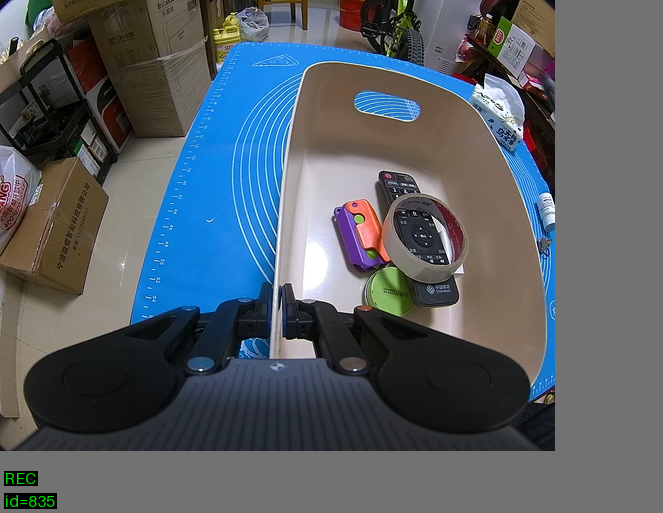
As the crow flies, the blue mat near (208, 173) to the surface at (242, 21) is 1576mm.
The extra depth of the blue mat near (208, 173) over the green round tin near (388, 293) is 87mm.
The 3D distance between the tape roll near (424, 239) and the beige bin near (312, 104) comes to 174mm.
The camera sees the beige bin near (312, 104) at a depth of 246mm.
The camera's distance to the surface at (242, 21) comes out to 1258mm.
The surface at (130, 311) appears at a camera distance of 635mm.
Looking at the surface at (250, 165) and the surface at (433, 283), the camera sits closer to the surface at (433, 283).
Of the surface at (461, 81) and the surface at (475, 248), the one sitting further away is the surface at (461, 81).
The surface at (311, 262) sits 243mm from the camera.
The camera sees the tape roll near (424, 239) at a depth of 210mm.
